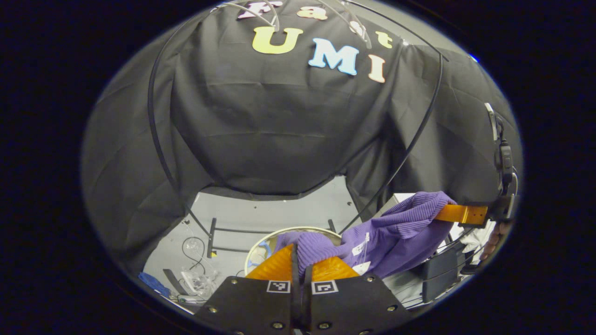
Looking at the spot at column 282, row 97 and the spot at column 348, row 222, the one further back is the spot at column 348, row 222.
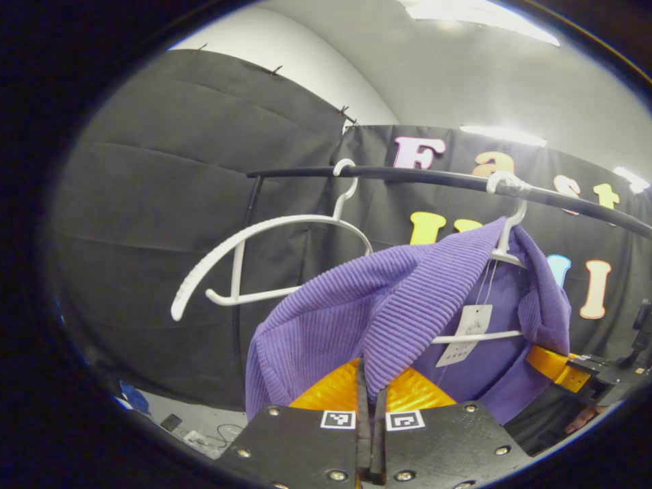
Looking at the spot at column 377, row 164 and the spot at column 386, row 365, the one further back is the spot at column 377, row 164.
